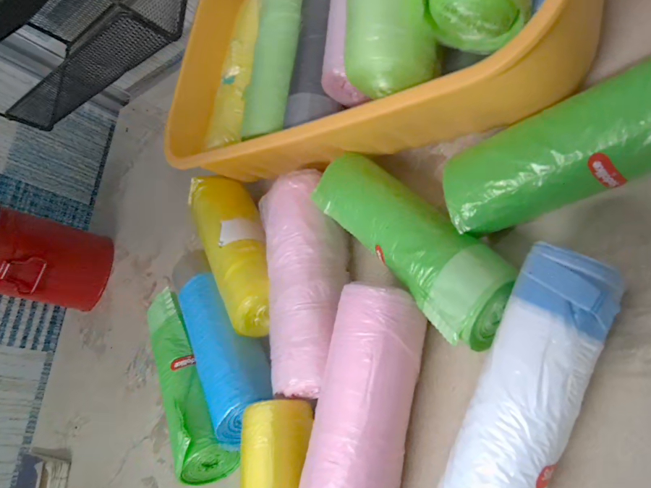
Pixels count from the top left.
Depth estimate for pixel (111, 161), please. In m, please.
0.78 meters
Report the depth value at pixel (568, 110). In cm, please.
21 centimeters
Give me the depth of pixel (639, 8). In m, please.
0.23 meters
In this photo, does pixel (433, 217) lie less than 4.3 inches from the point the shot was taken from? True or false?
false
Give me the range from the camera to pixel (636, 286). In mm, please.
203 millimeters
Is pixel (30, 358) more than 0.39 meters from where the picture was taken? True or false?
true
